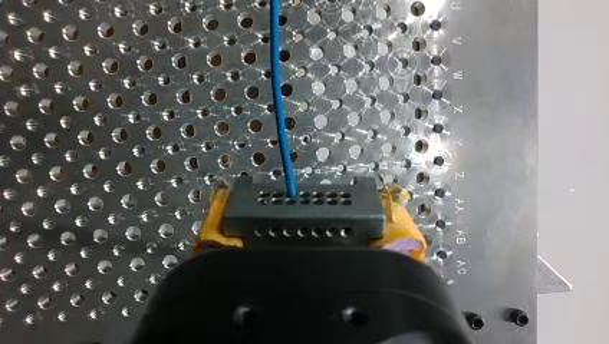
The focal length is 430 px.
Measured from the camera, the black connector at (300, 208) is 118 mm away.
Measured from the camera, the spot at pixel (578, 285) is 288 mm away.
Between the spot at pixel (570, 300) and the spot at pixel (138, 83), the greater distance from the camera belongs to the spot at pixel (570, 300).
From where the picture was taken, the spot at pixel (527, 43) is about 254 mm away.
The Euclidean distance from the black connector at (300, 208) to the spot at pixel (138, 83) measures 175 mm.
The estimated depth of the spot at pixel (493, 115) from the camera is 260 mm.
